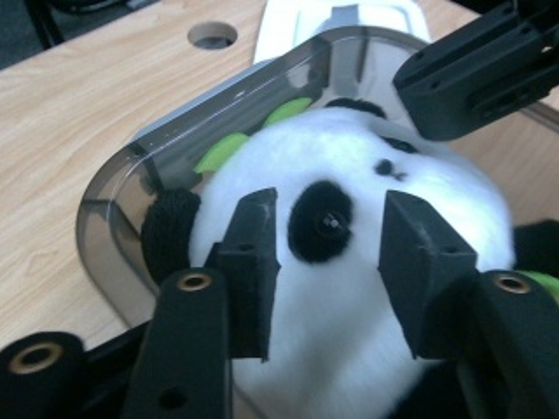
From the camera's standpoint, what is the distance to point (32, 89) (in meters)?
0.33

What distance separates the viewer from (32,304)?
22.8cm

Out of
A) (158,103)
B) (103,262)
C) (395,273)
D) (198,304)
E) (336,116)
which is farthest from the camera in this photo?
(158,103)

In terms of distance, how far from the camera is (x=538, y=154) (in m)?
0.15

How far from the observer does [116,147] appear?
0.974ft

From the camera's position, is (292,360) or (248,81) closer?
(292,360)

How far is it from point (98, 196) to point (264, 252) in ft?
0.22

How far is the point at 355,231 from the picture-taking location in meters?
0.12

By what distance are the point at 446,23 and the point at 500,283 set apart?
1.423 feet

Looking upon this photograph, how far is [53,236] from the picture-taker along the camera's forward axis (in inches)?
9.94

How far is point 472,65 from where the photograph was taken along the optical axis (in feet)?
0.35

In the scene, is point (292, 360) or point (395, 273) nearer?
point (395, 273)

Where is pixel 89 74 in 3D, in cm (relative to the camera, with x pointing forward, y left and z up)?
(34.3, 16.9, 12.1)

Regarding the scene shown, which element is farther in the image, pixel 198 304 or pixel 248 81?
pixel 248 81

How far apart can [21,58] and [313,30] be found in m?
1.36

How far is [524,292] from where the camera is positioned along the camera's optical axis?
0.214 feet

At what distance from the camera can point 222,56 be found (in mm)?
363

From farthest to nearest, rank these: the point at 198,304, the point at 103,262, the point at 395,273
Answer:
the point at 103,262, the point at 395,273, the point at 198,304

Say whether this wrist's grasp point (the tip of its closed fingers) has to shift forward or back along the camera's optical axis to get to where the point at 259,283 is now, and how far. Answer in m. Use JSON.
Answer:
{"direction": "back", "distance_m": 0.039}

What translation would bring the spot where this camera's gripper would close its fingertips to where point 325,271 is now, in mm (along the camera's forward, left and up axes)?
(1, 0, -11)

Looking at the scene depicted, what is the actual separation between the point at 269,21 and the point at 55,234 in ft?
0.96

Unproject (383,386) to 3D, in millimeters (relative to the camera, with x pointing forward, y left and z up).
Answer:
(103, -29, -49)

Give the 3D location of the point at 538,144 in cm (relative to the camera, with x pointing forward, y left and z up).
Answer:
(15.2, -10.8, 2.7)

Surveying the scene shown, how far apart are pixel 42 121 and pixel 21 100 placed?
0.03 meters

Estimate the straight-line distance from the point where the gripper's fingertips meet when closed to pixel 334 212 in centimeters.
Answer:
0.9

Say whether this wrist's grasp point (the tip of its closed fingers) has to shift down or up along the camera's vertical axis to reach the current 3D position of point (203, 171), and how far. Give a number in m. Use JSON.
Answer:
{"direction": "up", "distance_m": 0.022}
